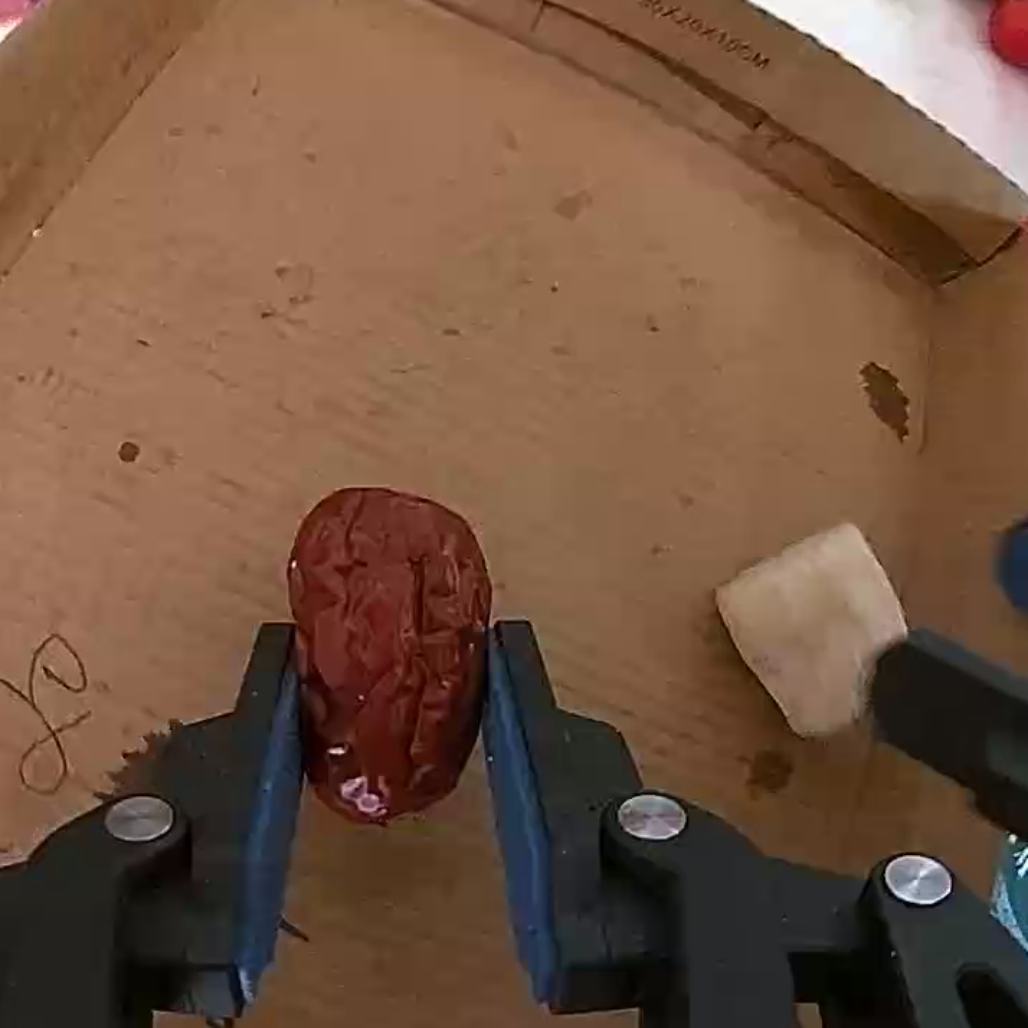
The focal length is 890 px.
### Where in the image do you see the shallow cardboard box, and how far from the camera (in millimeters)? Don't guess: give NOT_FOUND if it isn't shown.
(380,282), 164 mm

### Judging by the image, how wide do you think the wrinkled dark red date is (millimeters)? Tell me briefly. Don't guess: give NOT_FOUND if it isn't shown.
About 25 mm, judging by the image.

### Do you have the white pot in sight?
no

